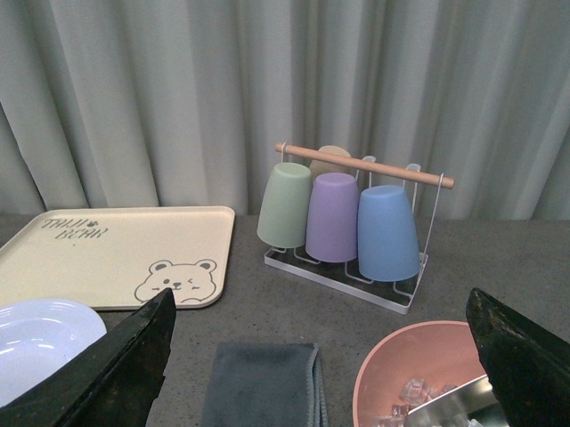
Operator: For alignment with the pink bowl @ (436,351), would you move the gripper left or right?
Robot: right
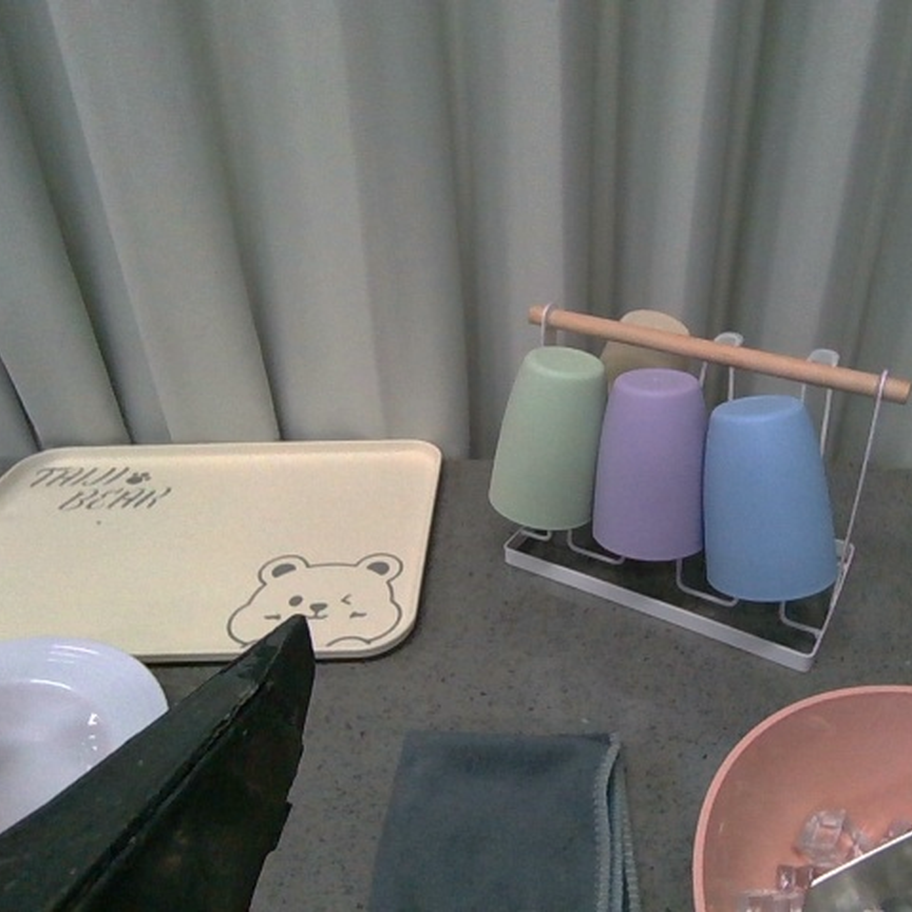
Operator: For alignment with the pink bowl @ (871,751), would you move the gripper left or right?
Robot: right
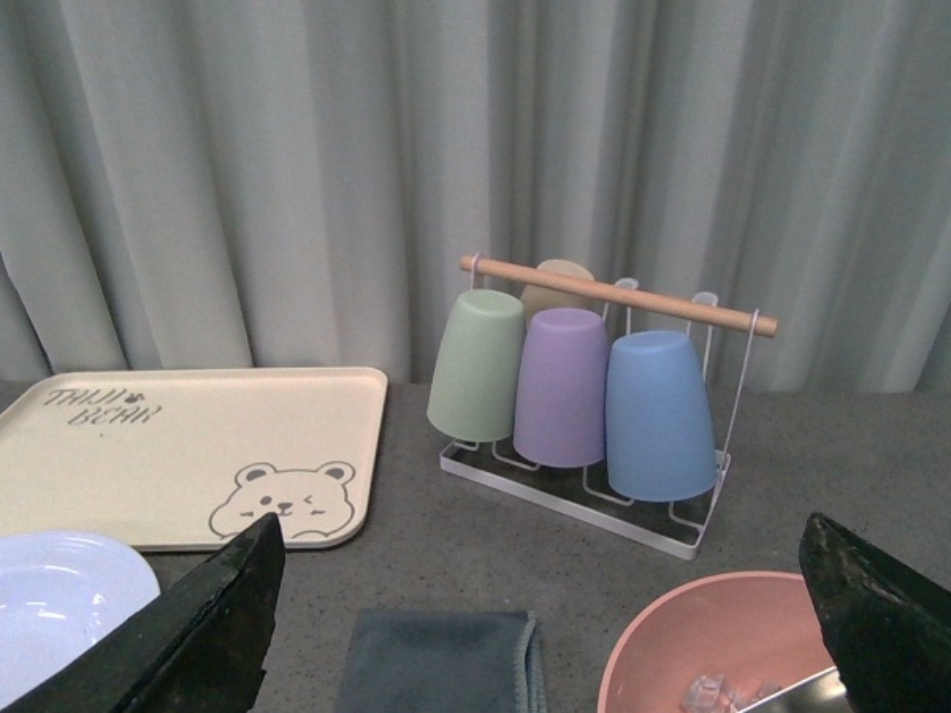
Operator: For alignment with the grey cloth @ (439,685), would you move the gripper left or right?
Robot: left
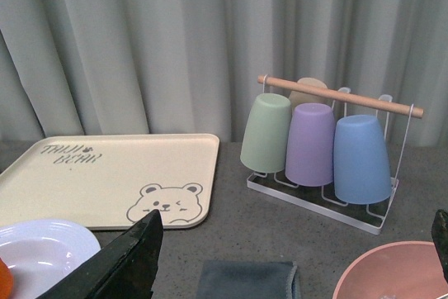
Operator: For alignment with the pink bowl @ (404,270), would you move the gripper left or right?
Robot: right
